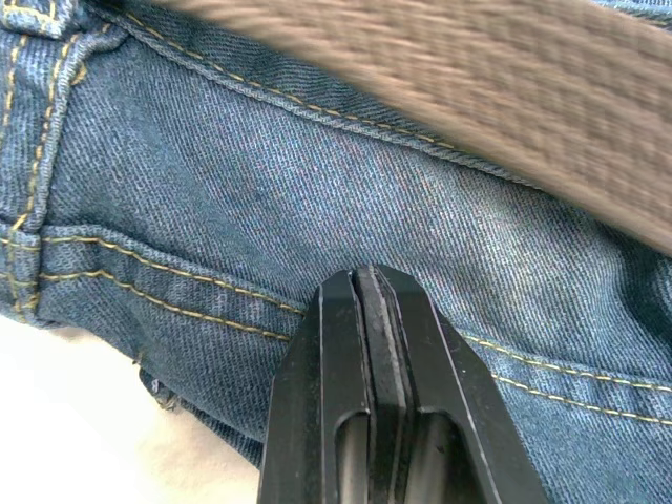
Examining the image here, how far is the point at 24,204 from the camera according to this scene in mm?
80

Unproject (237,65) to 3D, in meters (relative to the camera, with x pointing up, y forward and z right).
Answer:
(0.040, 0.089, -0.021)

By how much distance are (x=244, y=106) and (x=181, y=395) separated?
0.068m

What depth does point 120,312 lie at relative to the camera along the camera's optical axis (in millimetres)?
94

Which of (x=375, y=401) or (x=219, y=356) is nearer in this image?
(x=375, y=401)

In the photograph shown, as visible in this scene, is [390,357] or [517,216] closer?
[390,357]

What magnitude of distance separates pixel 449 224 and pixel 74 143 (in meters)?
0.082

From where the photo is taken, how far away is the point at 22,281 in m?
0.084

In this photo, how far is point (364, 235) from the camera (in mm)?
97

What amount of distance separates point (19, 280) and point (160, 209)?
0.031 metres

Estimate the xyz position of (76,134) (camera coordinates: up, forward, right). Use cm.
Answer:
(2.3, 8.3, -5.3)

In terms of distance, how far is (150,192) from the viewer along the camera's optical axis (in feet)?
0.290

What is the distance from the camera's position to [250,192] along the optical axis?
0.311ft

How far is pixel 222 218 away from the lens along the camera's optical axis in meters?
0.095

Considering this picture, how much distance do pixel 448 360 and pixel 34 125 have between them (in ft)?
0.291

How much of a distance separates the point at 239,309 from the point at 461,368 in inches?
1.95

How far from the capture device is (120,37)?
0.087 m

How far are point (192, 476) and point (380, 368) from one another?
3.08 inches

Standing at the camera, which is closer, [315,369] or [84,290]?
[315,369]

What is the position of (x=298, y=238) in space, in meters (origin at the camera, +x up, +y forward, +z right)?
(0.002, 0.098, -0.009)

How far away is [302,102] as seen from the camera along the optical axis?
0.092 metres
